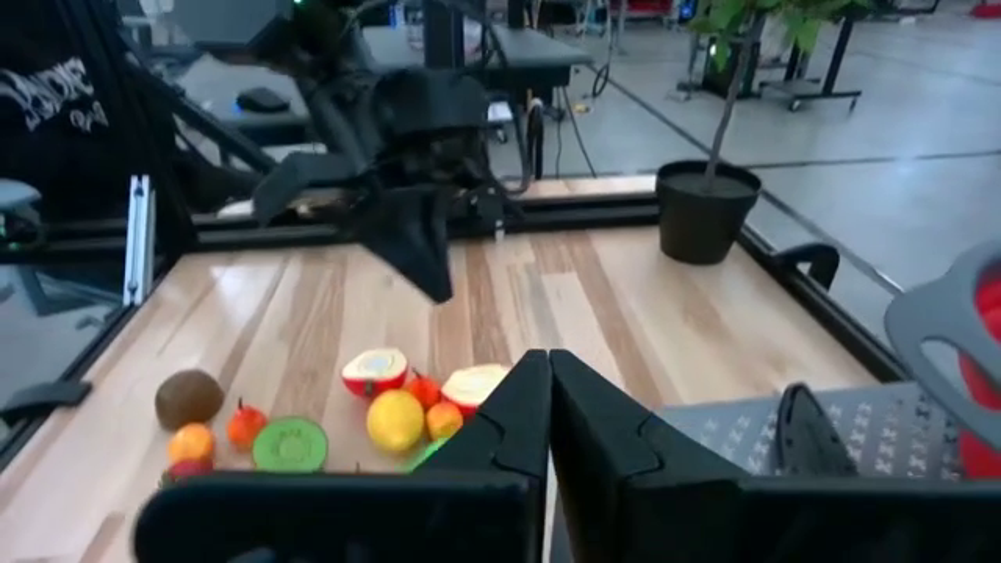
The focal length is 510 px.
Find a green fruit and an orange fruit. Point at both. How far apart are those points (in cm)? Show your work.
Green fruit: at (290, 444), depth: about 36.1 cm
Orange fruit: at (193, 440), depth: about 37.4 cm
Offset across the image: about 7.8 cm
Depth offset = 37.4 - 36.1 = 1.3 cm
Total distance = sqrt(offset across the image^2 + depth offset^2) = sqrt(7.8^2 + 1.3^2) = 7.9 cm
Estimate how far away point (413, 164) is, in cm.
32.2
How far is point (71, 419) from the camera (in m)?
0.424
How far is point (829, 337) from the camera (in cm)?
50.9
